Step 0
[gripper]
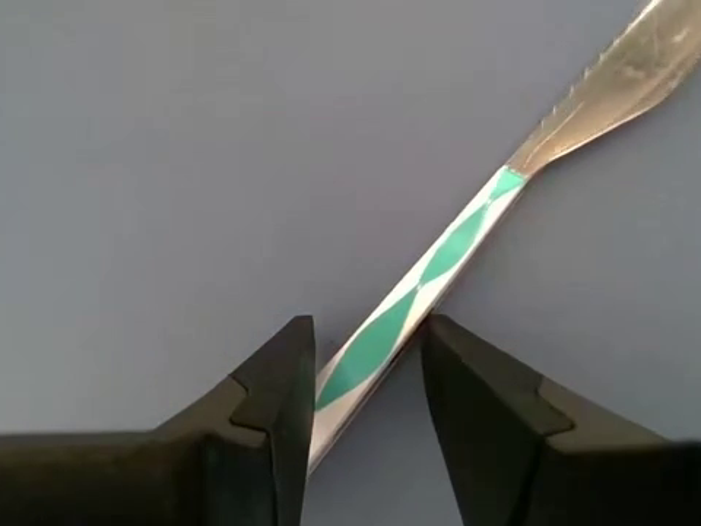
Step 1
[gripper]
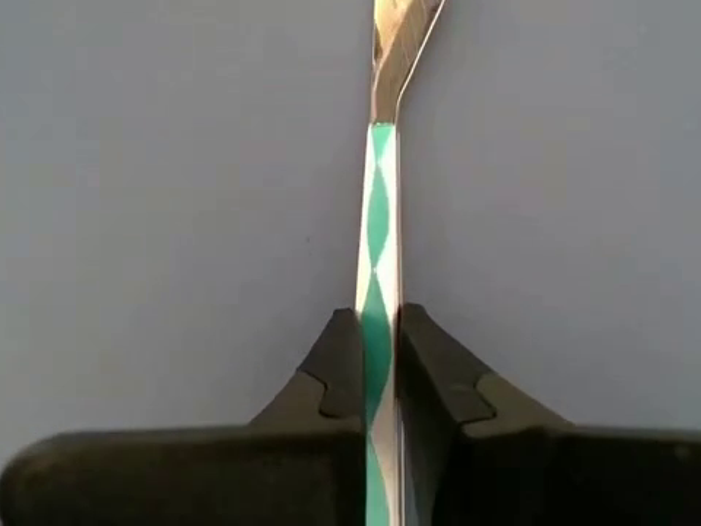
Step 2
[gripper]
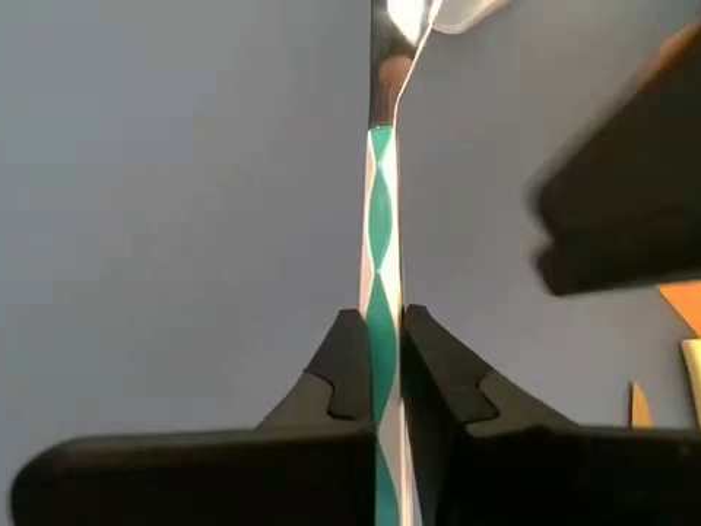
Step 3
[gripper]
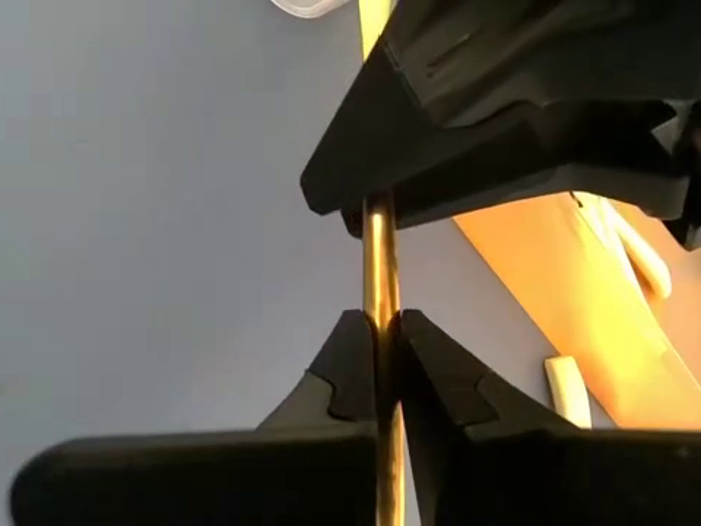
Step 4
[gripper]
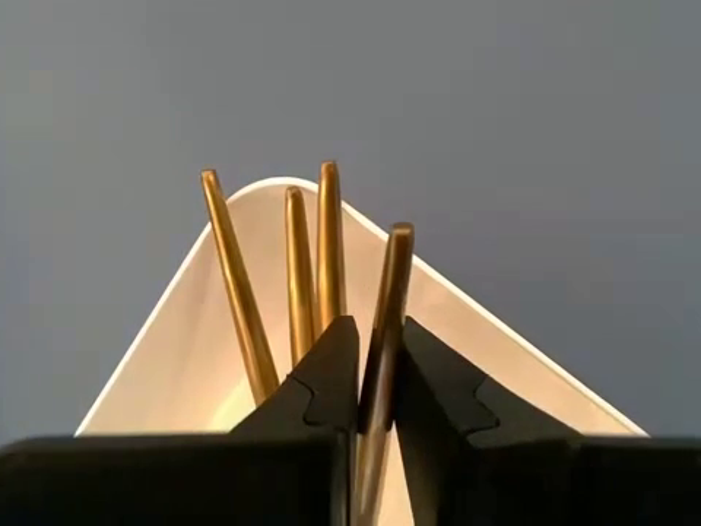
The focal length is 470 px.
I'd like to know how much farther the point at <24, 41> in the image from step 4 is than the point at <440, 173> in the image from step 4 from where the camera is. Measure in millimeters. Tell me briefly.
Looks like 82 millimeters.
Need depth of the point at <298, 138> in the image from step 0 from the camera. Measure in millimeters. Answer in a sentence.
I'd estimate 116 millimeters.
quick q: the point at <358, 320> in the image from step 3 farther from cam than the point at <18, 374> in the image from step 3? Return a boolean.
false
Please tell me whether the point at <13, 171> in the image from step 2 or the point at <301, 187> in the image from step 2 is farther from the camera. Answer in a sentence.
The point at <301, 187> in the image from step 2 is deeper.
